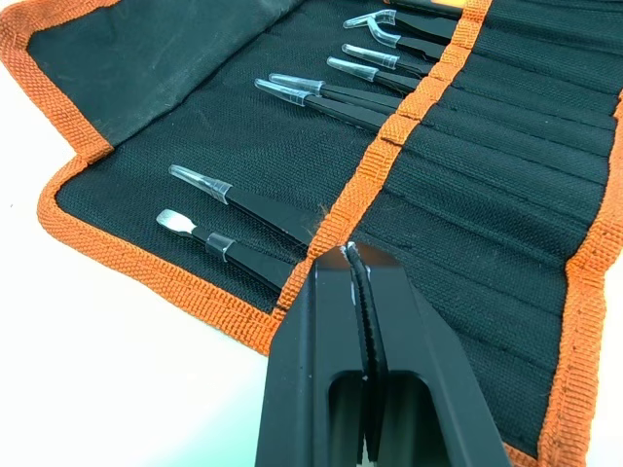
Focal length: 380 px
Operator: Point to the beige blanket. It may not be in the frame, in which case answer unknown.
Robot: unknown
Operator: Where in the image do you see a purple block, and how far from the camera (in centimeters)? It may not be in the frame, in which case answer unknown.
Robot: unknown
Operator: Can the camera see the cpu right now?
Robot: no
